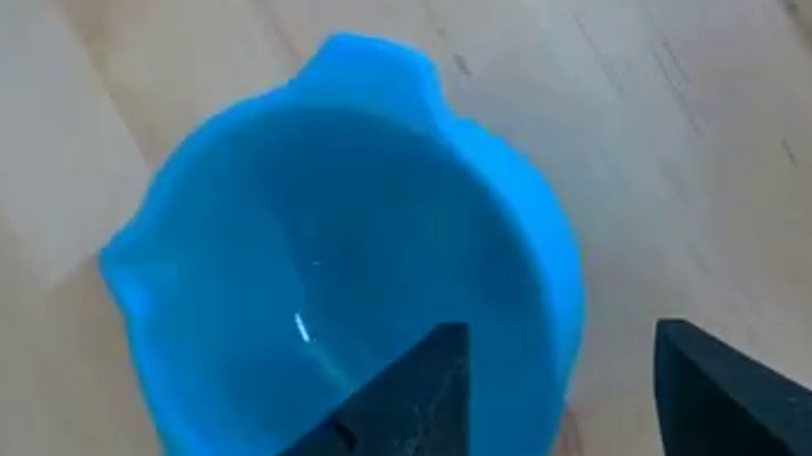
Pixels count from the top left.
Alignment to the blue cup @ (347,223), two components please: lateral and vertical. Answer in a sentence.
The gripper is lined up with the blue cup once it moves 3.7 cm to the left and 1.0 cm up.

